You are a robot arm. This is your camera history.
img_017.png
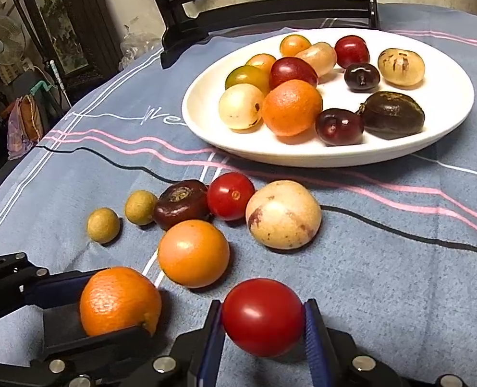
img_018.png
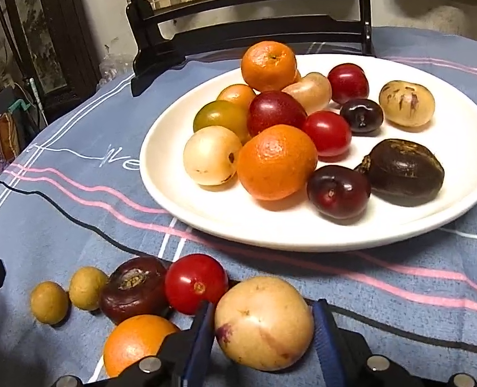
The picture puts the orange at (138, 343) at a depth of 9.9 cm.
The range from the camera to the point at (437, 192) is 13.4 cm.
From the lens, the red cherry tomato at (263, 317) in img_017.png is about 9.7 cm away.
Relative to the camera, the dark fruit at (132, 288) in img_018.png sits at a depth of 13.5 cm.
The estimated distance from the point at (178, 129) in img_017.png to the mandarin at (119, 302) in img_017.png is 19.8 cm.
